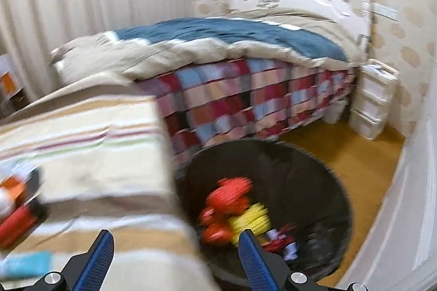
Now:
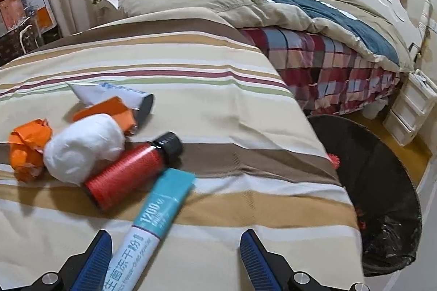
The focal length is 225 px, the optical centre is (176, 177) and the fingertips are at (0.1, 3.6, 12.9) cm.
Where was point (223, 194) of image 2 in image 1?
[63, 234]
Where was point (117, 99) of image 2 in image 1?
[12, 178]
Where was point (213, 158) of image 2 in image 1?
[65, 209]
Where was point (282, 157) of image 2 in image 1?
[109, 201]
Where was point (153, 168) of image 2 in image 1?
[25, 221]
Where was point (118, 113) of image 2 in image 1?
[15, 185]
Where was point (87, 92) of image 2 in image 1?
[6, 170]
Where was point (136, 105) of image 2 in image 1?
[25, 178]
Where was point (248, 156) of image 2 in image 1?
[85, 205]
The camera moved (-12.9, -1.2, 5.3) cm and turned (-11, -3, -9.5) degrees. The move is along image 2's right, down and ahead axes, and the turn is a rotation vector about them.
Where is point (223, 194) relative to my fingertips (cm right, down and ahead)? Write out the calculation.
In image 1: (63, 234)
Lens distortion: too large to triangulate
Estimated depth: about 14.2 cm
Right of the camera = (x - centre x) * depth / focal length = (223 - 176) * 14.2 / 225 = 3.0 cm
Down from the camera = (y - centre y) * depth / focal length = (194 - 177) * 14.2 / 225 = 1.1 cm
From the fingertips = (right, down, depth) - fingertips = (3.0, 1.1, 14.2) - (0.1, 3.6, 12.9) = (2.9, -2.5, 1.3) cm
Is that point where the fingertips would close? no
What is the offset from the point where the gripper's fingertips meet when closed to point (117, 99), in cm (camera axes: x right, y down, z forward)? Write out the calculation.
In image 1: (12, 178)
Lens distortion: too large to triangulate
Estimated depth: about 16.1 cm
Right of the camera: about -4.6 cm
Down from the camera: about -6.0 cm
From the fingertips = (right, down, depth) - fingertips = (-4.6, -6.0, 16.1) - (0.1, 3.6, 12.9) = (-4.7, -9.6, 3.2) cm
Is that point where the fingertips would close? no
